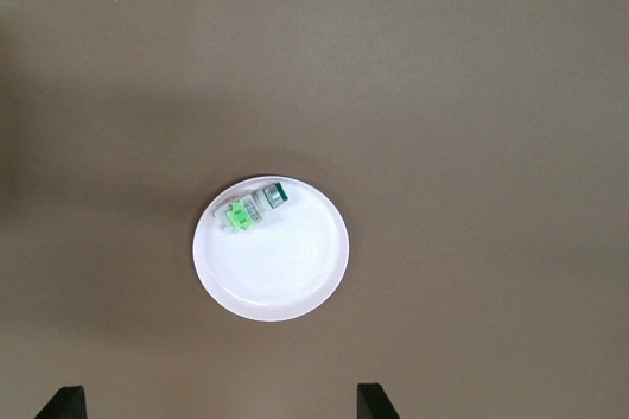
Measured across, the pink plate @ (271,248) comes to 185 mm.
